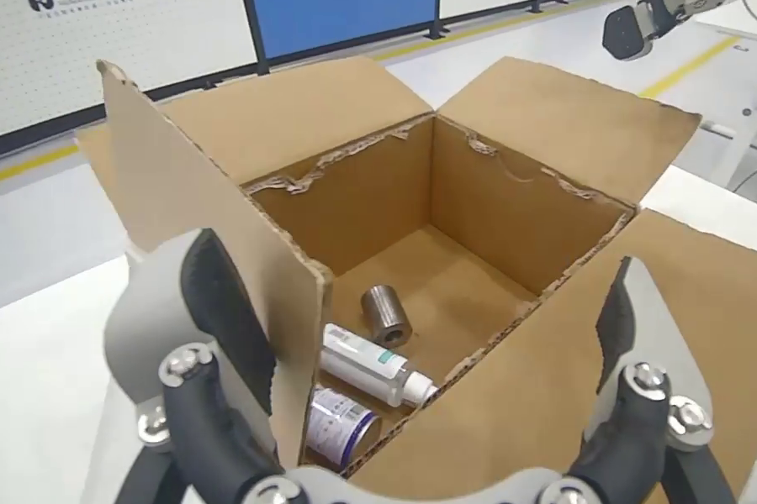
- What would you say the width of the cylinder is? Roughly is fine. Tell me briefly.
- Something like 4cm.
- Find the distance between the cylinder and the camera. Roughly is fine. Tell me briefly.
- Estimated at 38cm.
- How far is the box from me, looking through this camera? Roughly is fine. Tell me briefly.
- Somewhere near 38cm.
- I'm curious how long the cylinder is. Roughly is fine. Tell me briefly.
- Estimated 6cm.
